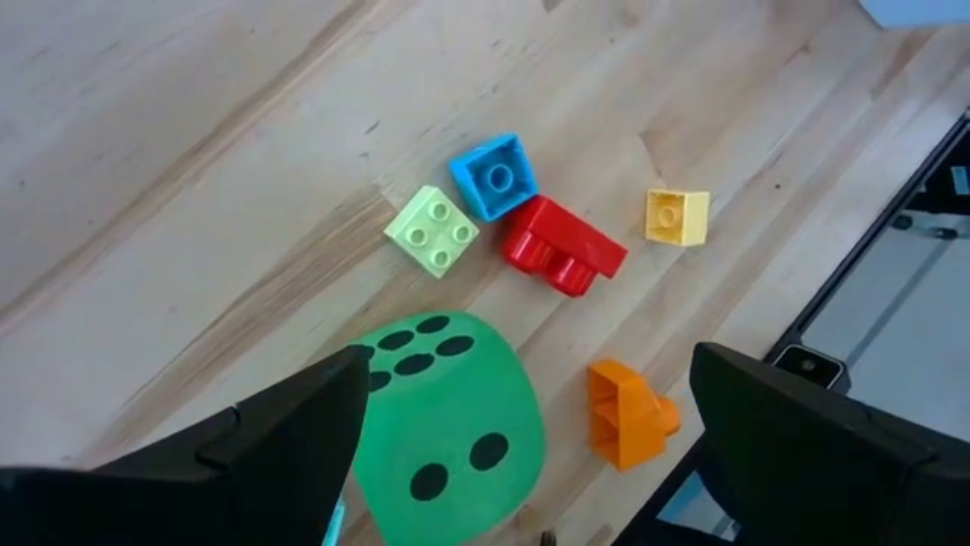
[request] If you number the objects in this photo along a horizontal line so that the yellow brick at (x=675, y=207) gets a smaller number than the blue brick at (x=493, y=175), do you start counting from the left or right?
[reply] right
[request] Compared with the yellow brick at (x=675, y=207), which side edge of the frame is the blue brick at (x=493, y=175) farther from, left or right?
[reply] right
